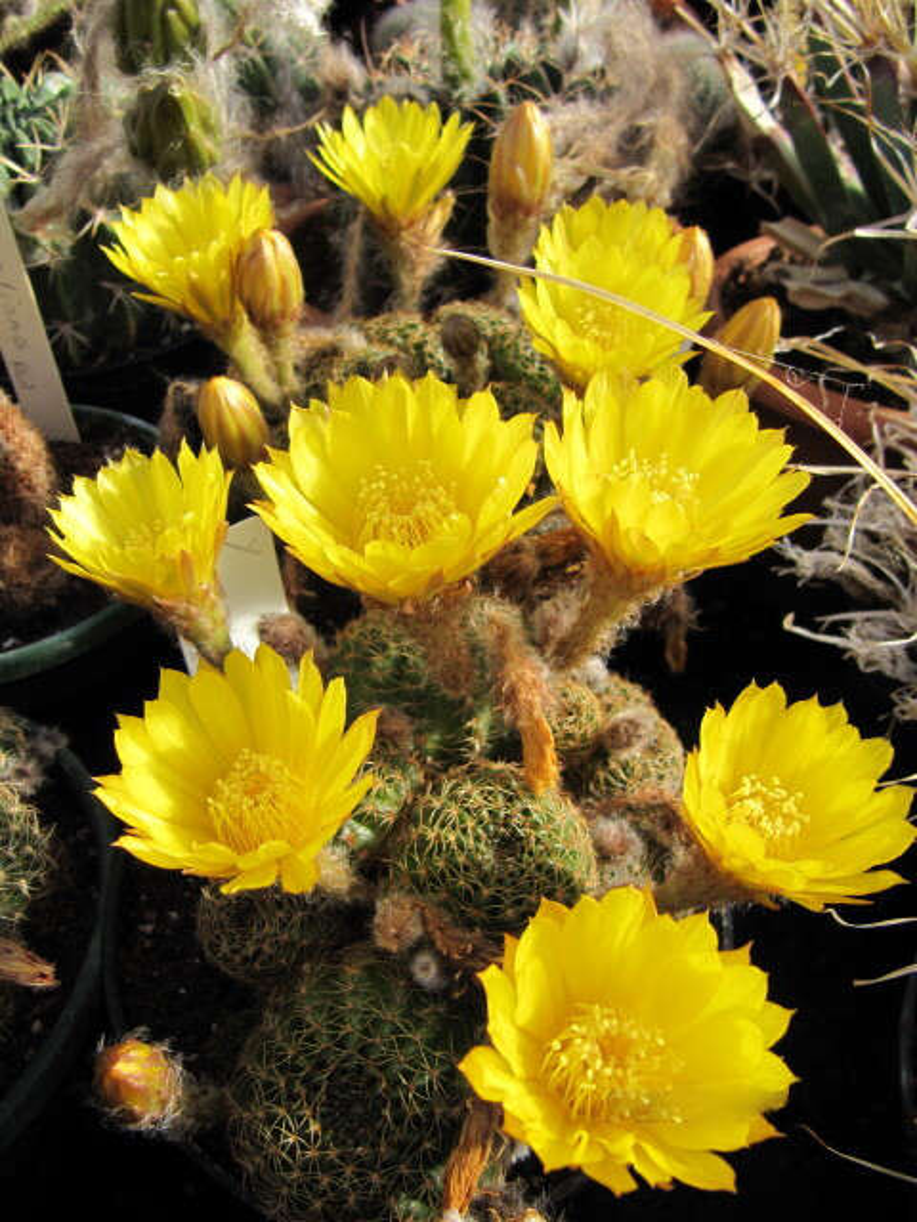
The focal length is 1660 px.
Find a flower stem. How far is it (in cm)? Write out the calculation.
Position in the image: (597, 617)
Edge pixels: (558, 669), (619, 587)
Size in pixels = √((619 - 558)² + (669 - 587)²) = 102 px
Physical size ≈ 1.5 cm
Distance = focal length · physical size / size in pixels = 1660 · 1.5 / 102 = 24.4 cm
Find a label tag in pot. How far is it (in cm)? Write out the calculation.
Position in the image: (247, 585)
Edge pixels: (193, 673), (262, 522)
Size in pixels = √((262 - 193)² + (673 - 522)²) = 166 px
Physical size ≈ 2.7 cm
Distance = focal length · physical size / size in pixels = 1660 · 2.7 / 166 = 27.0 cm
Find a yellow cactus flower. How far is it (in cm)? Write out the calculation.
Position in the image: (631, 1045)
Edge pixels: (490, 969), (772, 1129)
Size in pixels = √((772 - 490)² + (1129 - 969)²) = 324 px
Physical size ≈ 4.2 cm
Distance = focal length · physical size / size in pixels = 1660 · 4.2 / 324 = 21.5 cm
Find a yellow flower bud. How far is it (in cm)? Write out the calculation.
Position in the image: (520, 165)
Edge pixels: (512, 214), (532, 102)
Size in pixels = √((532 - 512)² + (214 - 102)²) = 114 px
Physical size ≈ 2.1 cm
Distance = focal length · physical size / size in pixels = 1660 · 2.1 / 114 = 30.6 cm
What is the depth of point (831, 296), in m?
0.356
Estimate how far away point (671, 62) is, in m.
0.376
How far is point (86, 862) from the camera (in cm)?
28.6
